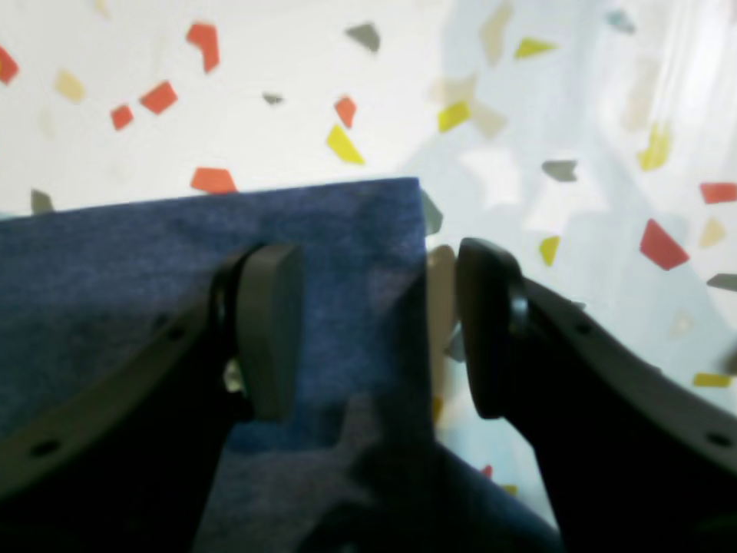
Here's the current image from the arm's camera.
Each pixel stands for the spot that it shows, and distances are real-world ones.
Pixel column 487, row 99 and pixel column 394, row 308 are 6 cm apart.
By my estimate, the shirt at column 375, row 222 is 12 cm from the camera.
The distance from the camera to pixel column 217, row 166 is 12 cm.
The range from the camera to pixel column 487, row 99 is 11 cm.
